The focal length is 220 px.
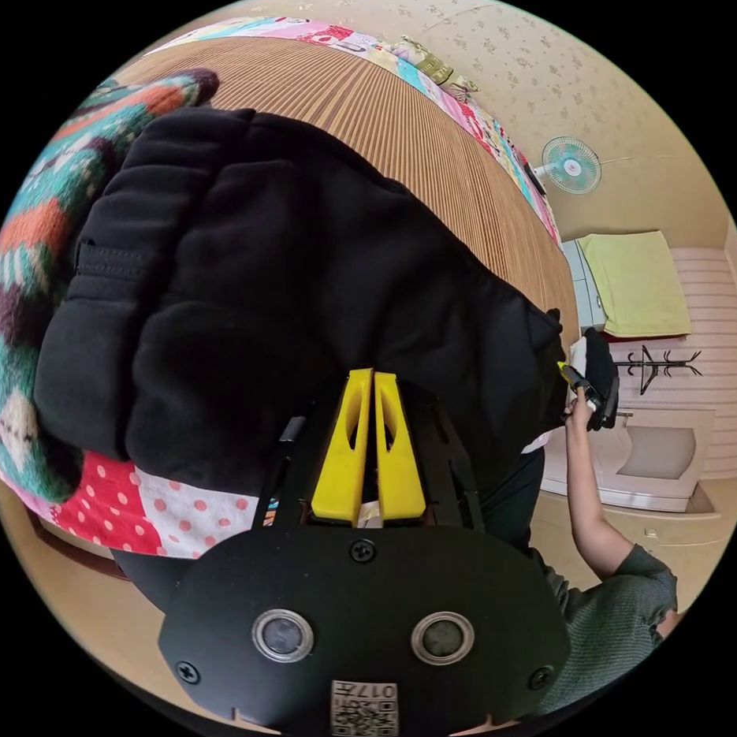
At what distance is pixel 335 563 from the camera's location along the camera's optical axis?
41mm

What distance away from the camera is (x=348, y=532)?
49mm

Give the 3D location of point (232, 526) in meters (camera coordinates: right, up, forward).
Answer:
(-0.115, -0.130, 0.136)

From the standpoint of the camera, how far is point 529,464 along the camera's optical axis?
59.5 centimetres

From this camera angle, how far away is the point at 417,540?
0.046 meters

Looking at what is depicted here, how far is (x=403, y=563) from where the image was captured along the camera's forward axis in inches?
1.62

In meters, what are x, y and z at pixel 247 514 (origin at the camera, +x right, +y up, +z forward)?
(-0.101, -0.119, 0.144)

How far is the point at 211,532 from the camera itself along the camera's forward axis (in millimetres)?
125

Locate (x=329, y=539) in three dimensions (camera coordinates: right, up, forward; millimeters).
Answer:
(-11, -44, 47)

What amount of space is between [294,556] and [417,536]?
32mm

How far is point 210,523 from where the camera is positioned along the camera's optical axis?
125mm

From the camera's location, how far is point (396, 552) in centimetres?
4.4

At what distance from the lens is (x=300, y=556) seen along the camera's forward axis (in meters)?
0.042

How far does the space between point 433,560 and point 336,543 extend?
0.025m
